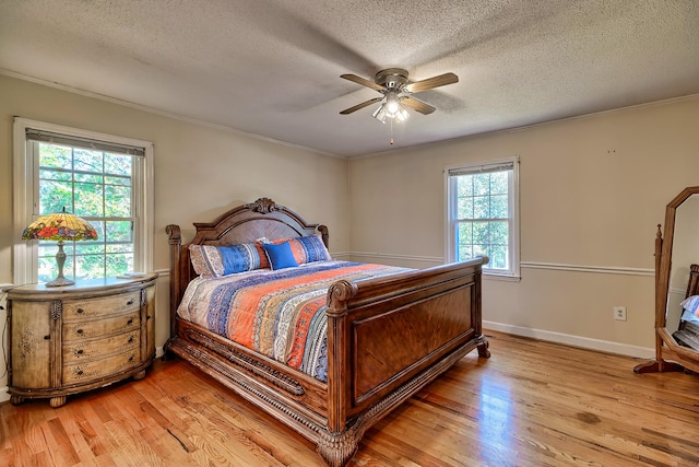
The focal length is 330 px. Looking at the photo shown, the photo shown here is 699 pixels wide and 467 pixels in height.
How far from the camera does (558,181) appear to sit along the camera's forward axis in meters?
3.48

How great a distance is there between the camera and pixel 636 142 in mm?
3080

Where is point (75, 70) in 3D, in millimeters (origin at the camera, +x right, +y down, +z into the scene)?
(-1995, -1187, 2379)

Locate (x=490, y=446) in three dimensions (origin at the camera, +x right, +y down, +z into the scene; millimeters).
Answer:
(809, 1218, 1865)

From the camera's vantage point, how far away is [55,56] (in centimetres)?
218

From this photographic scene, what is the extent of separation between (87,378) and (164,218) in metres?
1.48

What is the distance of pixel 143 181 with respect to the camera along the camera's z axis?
310 centimetres

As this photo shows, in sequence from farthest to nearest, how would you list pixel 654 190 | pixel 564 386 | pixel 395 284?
pixel 654 190 → pixel 564 386 → pixel 395 284

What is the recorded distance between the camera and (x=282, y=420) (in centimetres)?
194

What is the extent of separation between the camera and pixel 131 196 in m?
3.07

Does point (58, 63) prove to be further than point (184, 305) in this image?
No

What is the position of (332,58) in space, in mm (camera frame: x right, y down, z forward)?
(-113, -1171, 2186)

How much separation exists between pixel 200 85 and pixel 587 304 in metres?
4.16

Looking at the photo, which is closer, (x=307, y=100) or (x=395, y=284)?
(x=395, y=284)

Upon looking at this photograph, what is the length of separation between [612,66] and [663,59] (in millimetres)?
289

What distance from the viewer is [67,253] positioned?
8.92ft

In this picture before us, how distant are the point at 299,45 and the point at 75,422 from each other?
2.81 meters

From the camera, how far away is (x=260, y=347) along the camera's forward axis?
219 cm

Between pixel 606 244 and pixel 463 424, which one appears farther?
pixel 606 244

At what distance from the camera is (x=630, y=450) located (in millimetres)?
1822

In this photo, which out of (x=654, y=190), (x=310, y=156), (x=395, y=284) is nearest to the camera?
(x=395, y=284)

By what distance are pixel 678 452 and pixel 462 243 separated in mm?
2658

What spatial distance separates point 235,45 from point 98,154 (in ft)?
5.89
